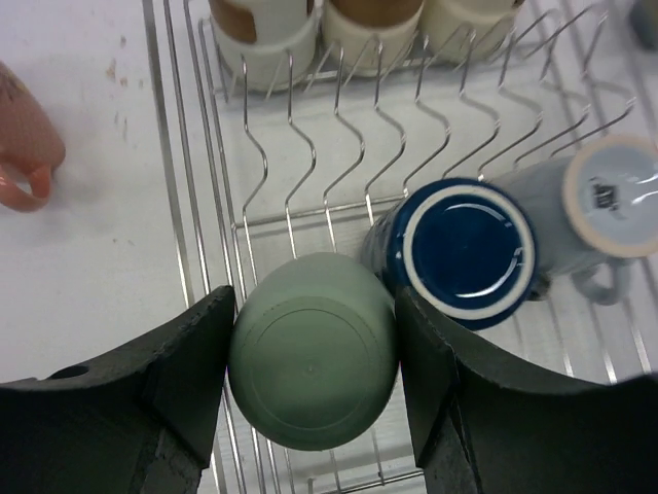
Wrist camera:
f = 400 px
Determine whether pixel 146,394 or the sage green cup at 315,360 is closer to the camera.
pixel 146,394

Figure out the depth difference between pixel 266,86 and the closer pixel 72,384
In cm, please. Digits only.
23.0

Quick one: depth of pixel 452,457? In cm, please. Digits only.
8.2

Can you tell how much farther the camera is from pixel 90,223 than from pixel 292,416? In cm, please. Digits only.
18.2

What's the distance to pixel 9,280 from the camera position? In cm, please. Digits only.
29.6

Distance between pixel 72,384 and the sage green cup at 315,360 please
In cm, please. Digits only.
6.9

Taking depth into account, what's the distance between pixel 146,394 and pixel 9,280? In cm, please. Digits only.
29.9

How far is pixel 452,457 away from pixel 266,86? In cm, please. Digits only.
28.2

